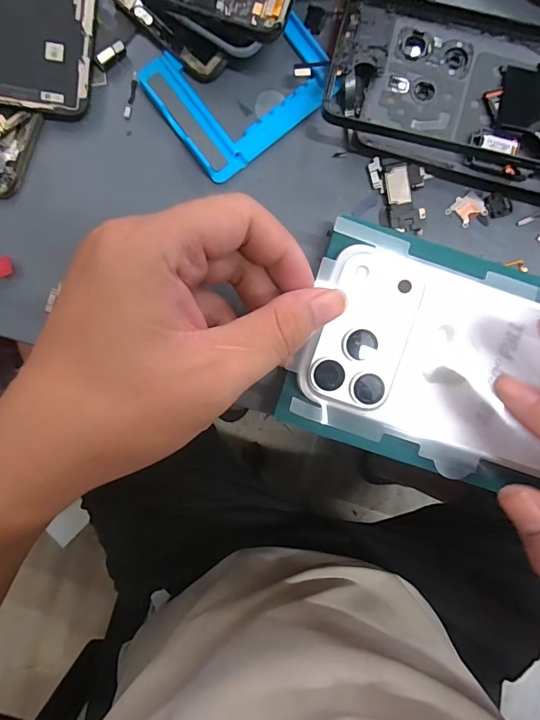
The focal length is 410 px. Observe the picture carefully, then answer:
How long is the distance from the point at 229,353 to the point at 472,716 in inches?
12.43

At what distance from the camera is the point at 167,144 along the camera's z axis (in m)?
0.218

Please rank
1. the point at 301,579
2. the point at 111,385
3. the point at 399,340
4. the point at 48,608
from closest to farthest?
the point at 111,385 → the point at 399,340 → the point at 301,579 → the point at 48,608

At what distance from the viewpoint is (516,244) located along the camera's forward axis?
21.6 centimetres

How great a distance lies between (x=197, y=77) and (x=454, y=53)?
13.2 cm

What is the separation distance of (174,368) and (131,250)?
4.2 centimetres

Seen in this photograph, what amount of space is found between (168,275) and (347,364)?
0.091 metres

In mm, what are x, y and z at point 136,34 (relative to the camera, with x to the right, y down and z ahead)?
(-70, -171, 215)

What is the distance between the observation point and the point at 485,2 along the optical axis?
8.31 inches

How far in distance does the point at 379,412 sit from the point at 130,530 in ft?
1.164

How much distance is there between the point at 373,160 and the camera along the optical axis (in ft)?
0.700

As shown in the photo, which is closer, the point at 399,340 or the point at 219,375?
the point at 219,375

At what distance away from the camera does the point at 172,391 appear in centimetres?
14.3

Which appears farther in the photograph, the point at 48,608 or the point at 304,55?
the point at 48,608

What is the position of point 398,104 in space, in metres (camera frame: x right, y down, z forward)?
(0.065, -0.129, 0.207)

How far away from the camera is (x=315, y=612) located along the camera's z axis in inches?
13.05

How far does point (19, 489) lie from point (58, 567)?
3.304ft

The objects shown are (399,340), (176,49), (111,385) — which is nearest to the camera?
(111,385)

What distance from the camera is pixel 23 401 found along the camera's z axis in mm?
144

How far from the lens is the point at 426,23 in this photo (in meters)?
0.209

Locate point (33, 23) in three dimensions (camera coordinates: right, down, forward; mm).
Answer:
(-116, -165, 202)

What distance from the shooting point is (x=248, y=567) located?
379 millimetres

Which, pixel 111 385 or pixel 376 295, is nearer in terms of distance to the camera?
pixel 111 385
